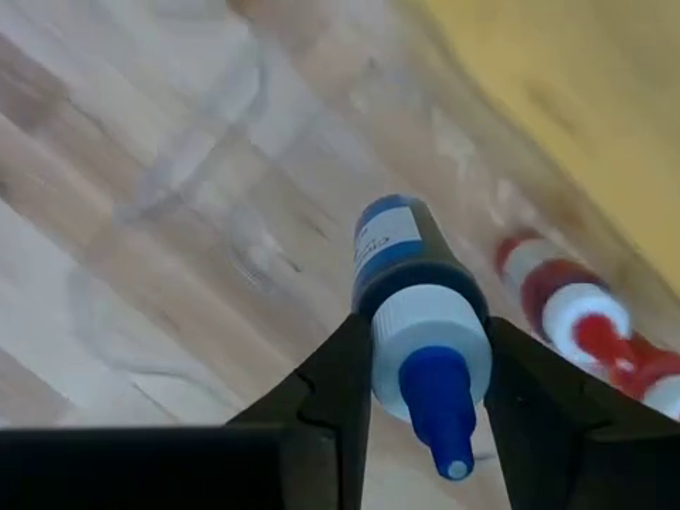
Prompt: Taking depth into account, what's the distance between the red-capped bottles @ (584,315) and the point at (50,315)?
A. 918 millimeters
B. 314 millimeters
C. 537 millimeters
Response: B.

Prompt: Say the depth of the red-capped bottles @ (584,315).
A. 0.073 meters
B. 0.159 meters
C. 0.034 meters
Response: B.

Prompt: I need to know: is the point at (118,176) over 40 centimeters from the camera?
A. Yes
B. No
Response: B.

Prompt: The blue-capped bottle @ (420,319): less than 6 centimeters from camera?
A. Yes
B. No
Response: B.

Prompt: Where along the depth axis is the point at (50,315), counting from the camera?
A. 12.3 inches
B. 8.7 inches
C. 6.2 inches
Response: A.

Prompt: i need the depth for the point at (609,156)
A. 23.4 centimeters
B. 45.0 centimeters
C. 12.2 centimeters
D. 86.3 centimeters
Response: A.

